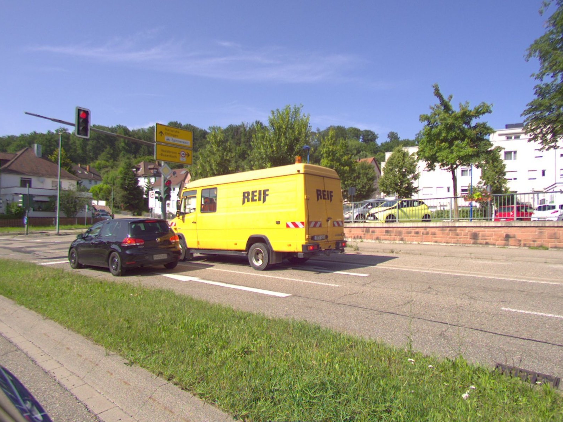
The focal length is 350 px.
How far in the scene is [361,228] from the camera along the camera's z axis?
667 inches

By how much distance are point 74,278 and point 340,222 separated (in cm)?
654

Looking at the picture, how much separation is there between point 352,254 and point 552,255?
6044 mm

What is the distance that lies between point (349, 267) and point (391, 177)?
1197 inches

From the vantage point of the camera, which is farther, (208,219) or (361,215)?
(361,215)

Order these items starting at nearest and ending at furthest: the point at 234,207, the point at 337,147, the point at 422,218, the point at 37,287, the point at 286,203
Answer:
the point at 37,287, the point at 286,203, the point at 234,207, the point at 422,218, the point at 337,147

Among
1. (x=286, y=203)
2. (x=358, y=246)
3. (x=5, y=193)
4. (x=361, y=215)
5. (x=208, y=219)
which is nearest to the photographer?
(x=286, y=203)

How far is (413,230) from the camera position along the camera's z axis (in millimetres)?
15258

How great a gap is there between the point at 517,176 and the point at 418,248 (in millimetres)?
44492

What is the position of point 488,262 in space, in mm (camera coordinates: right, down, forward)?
(5917, 1432, 9879)

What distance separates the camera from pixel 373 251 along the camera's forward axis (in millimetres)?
13403

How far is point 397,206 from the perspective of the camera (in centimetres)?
1590

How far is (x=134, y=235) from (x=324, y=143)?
63.2 ft

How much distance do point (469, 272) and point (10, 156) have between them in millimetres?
66221

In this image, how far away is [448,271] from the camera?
8880 mm

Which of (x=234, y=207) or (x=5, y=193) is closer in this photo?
(x=234, y=207)

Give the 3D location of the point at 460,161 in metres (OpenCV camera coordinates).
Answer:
(8.12, -2.19, 15.75)

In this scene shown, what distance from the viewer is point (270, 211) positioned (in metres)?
9.35

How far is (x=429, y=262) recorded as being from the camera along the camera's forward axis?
1025cm

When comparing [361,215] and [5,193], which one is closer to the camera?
[361,215]

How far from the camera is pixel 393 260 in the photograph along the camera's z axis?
35.7ft

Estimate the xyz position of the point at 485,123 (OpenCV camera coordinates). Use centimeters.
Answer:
(947, -394, 1606)

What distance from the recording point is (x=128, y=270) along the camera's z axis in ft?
30.3
